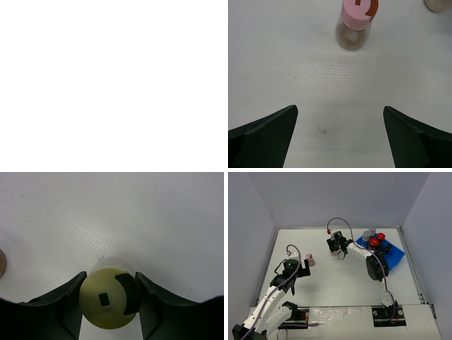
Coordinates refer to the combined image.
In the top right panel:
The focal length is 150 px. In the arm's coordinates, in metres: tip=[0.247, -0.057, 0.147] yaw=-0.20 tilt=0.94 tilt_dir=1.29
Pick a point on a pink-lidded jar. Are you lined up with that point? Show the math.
Pink-lidded jar: pixel (357, 20)
Where the gripper would land if it went straight down: (335, 104)
Error right in the image: about 0.023 m
Error up in the image: about 0.110 m
Image right, in the arm's axes = (cos(yaw), sin(yaw)) = (cos(-0.20), sin(-0.20)) = (0.980, -0.199)
Image up, in the arm's axes = (-sin(yaw), cos(yaw)) = (0.199, 0.980)
Move = error right * image right + error up * image up = 0.023 * (0.980, -0.199) + 0.110 * (0.199, 0.980) = (0.044, 0.103) m
Goal = tip + move = (0.247, -0.057) + (0.044, 0.103) = (0.291, 0.046) m
Length of the move = sqrt(0.044^2 + 0.103^2) = 0.112 m
Lined up (within 0.02 m)? 0.112 >= 0.02, so no
